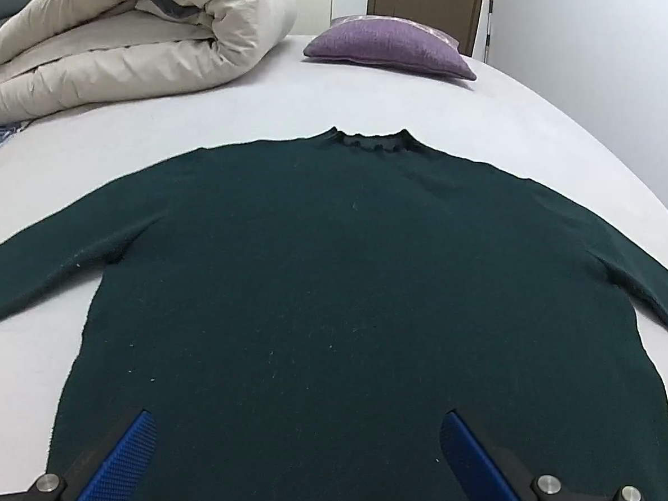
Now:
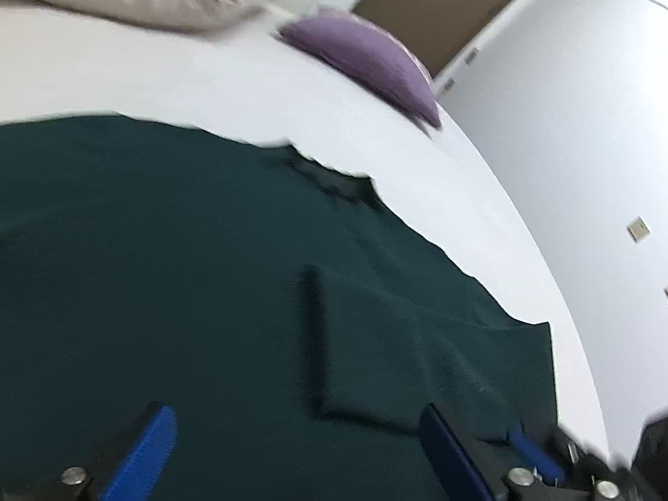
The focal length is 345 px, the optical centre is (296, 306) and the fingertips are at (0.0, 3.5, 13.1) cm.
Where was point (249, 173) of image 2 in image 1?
[305, 157]
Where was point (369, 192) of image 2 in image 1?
[409, 141]
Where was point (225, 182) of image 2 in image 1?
[288, 163]
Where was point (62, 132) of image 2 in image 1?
[162, 169]
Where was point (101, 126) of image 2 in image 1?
[188, 159]
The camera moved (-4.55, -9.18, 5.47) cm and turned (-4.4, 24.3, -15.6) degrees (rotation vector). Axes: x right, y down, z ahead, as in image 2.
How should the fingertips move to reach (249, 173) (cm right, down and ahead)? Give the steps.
Same point in image 1: (305, 157)
Lens distortion: too large to triangulate
Estimated depth ≈ 25.8 cm
Right of the camera ≈ -3.7 cm
Down from the camera ≈ -10.6 cm
From the fingertips = (right, down, depth) − fingertips = (-3.7, -10.6, 25.8) − (0.0, 3.5, 13.1) = (-3.7, -14.1, 12.7) cm
Between the fingers? no
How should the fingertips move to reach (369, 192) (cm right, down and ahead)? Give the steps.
Same point in image 1: (409, 141)
Lens distortion: too large to triangulate
Estimated depth ≈ 33.6 cm
Right of the camera ≈ 7.6 cm
Down from the camera ≈ -11.8 cm
From the fingertips = (right, down, depth) − fingertips = (7.6, -11.8, 33.6) − (0.0, 3.5, 13.1) = (7.6, -15.3, 20.5) cm
Between the fingers? no
